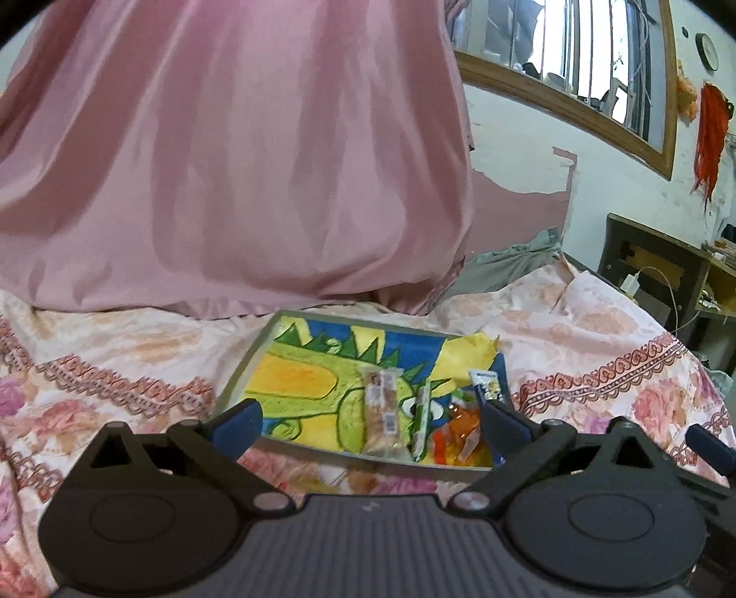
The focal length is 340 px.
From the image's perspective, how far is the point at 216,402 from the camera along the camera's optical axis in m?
0.35

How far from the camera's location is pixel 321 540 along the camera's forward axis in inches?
1.92

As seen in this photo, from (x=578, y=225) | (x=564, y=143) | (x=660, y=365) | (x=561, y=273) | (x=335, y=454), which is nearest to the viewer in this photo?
(x=335, y=454)

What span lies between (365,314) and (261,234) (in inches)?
10.07

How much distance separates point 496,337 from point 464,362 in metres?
0.07

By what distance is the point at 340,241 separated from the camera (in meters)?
0.63

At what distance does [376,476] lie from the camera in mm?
334

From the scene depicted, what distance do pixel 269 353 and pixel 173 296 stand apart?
0.24m

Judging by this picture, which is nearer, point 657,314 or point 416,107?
point 416,107

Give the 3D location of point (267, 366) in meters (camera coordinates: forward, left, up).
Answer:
(0.464, 0.147, -0.067)

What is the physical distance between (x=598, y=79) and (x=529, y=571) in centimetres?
125.6

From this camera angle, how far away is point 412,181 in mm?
575

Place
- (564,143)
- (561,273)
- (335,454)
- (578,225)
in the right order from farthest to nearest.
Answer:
(578,225)
(564,143)
(561,273)
(335,454)

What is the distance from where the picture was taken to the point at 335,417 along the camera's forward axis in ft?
1.31

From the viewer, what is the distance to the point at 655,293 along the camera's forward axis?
0.68 metres

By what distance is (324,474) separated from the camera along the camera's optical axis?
331 mm

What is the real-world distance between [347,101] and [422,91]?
0.14 metres

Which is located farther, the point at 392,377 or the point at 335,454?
the point at 392,377

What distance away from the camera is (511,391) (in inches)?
17.52

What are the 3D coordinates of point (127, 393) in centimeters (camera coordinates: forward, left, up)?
(34.6, 31.2, -9.5)

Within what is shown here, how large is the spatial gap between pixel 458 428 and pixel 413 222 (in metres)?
0.38

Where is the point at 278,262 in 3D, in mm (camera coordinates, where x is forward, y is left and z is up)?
(623, 178, 107)

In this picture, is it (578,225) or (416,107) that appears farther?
(578,225)
